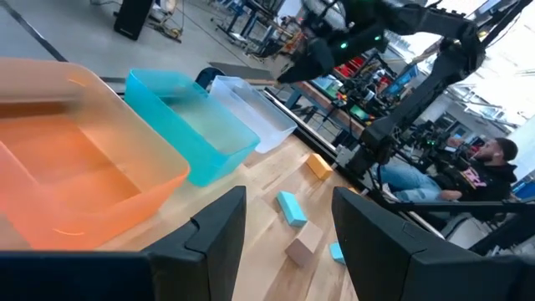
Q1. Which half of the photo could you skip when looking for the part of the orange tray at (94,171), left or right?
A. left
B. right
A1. B. right

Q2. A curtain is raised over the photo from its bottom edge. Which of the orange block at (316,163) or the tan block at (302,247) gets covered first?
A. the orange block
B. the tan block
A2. B. the tan block

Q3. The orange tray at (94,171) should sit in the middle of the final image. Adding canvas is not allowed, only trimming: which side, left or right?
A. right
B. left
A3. A. right

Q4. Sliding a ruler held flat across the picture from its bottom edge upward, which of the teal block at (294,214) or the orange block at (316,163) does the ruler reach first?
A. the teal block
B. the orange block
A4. A. the teal block

